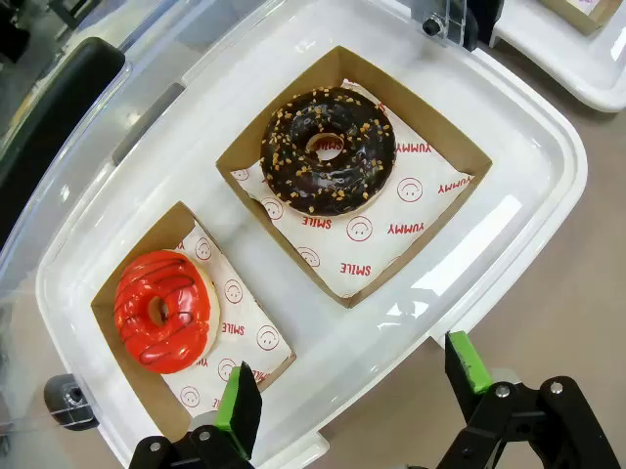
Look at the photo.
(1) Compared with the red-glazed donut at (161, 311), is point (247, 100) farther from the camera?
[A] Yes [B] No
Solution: [A] Yes
